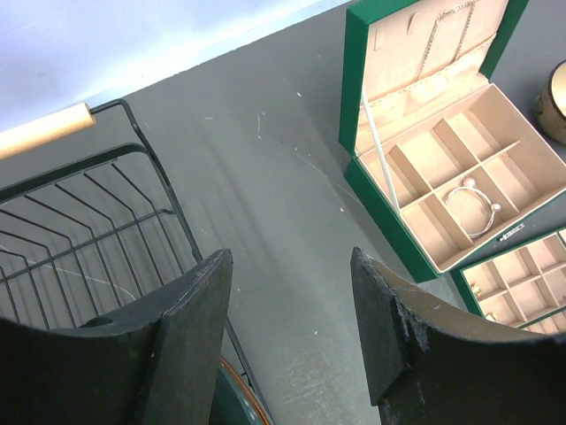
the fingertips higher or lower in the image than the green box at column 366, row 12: lower
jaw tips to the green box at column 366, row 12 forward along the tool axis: 228 millimetres
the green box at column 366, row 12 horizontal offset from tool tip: right 62 millimetres
